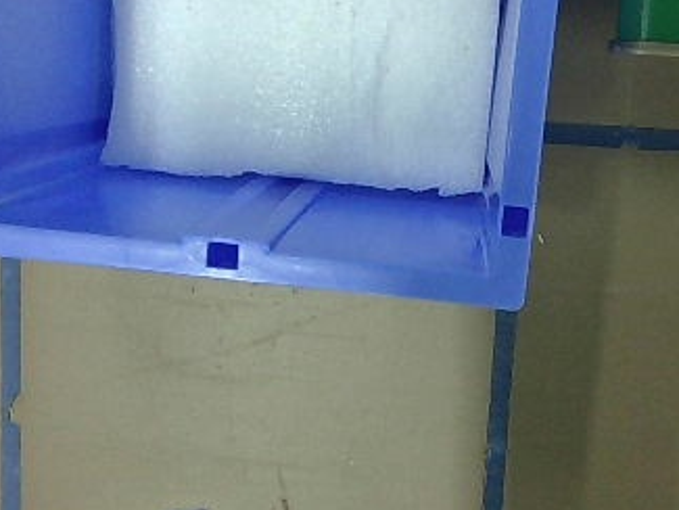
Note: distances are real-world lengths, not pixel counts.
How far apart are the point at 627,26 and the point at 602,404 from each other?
0.625 ft

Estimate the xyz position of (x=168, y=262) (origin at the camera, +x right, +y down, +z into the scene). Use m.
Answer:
(-0.056, 0.002, 0.328)

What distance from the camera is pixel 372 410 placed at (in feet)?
1.569

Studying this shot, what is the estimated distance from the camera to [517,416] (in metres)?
0.470

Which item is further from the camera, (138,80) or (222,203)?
(138,80)

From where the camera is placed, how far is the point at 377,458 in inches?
19.03

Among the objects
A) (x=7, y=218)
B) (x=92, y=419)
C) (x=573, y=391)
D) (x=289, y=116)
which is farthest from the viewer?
(x=92, y=419)

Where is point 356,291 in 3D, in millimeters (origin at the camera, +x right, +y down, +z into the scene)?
(6, 12, 321)

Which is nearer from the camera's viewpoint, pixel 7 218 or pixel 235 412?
pixel 7 218

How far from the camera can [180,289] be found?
47.6 cm

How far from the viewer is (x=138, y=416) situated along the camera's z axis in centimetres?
49.3

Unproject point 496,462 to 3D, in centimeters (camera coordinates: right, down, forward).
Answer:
(7.7, 10.1, 47.6)

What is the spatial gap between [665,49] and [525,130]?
9.5 cm

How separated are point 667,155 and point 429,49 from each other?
0.125 m

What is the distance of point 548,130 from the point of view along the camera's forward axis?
439 millimetres

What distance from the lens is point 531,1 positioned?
29.5cm

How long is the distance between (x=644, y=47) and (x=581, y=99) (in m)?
0.074

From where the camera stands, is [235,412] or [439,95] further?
[235,412]

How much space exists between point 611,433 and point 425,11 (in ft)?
0.728

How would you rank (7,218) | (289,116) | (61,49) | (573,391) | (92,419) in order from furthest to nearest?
(92,419) > (573,391) > (289,116) > (61,49) > (7,218)

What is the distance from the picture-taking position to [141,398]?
49.0cm

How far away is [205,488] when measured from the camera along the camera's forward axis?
0.497m

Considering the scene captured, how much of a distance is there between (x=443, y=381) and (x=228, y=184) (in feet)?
0.468
